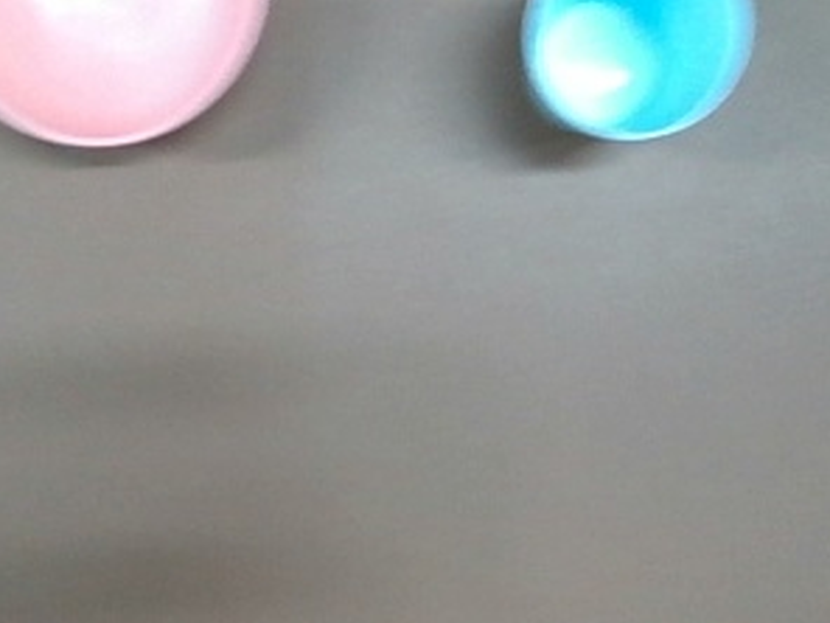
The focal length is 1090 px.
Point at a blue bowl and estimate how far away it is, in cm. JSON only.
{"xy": [637, 23], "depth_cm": 45.9}
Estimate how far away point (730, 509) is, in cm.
50.5
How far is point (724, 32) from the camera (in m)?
0.407
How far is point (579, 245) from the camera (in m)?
0.485
